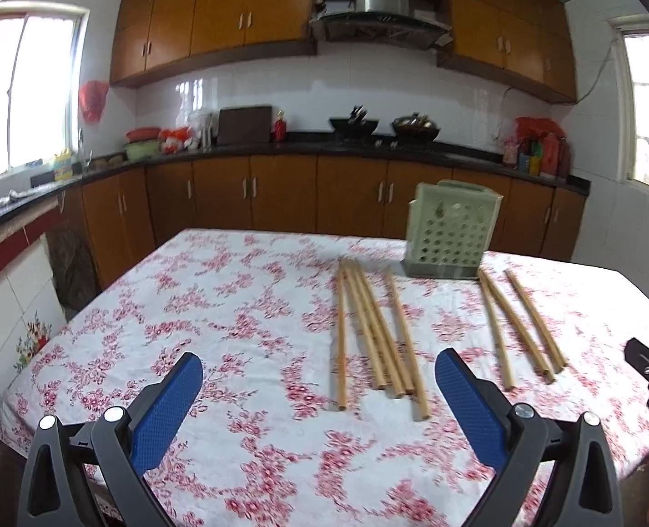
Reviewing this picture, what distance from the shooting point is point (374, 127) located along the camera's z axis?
5.103 feet

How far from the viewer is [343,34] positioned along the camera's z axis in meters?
1.42

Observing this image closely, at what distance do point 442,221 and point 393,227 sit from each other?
122.9 centimetres

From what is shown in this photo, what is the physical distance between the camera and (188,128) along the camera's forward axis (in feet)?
6.07

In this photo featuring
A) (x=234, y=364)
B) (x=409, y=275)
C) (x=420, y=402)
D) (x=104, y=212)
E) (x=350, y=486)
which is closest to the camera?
(x=350, y=486)

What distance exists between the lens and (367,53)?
5.240 feet

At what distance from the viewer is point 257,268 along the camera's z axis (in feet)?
1.37

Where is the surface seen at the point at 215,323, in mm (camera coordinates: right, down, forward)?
(-122, 66, 293)

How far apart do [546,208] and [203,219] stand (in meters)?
2.23

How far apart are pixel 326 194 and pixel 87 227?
4.414ft

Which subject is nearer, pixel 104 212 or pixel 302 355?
pixel 302 355

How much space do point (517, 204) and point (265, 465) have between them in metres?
1.84

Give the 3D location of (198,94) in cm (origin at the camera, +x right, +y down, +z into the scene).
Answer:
(-100.1, -136.7, 179.4)

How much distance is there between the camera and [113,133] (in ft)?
5.36

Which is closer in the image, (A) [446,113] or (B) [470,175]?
(B) [470,175]

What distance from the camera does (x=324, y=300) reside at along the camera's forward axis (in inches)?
13.65

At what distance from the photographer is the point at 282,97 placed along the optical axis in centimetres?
178.7
